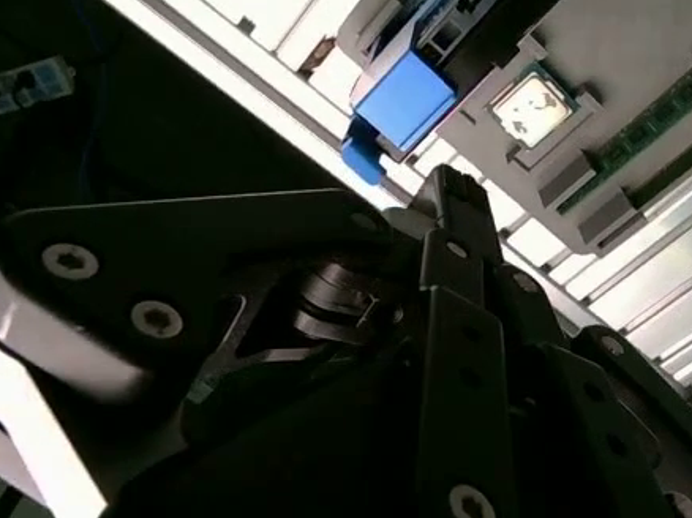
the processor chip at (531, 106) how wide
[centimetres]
3.5cm
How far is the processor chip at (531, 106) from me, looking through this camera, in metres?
0.339m
